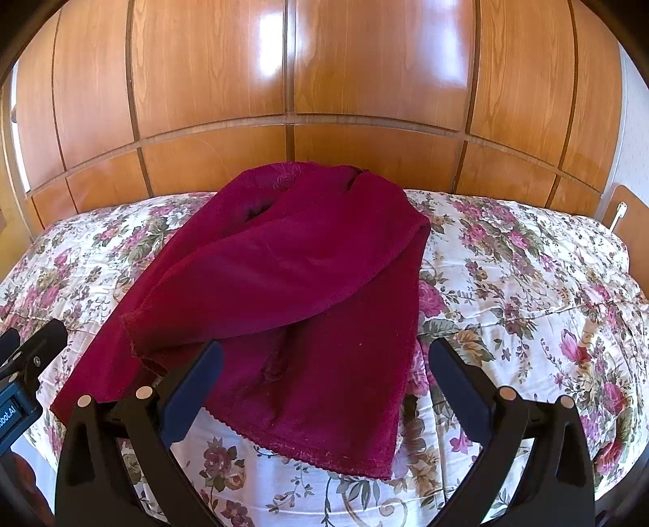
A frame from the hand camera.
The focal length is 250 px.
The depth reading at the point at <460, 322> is 22.8 cm.
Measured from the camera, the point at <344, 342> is 19.7 cm away.
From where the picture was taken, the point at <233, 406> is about 14.9 cm away.
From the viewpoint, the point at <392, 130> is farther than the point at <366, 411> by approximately 29.5 cm.
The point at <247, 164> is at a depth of 49.7 cm.
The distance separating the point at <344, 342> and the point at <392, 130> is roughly 44.8 cm.
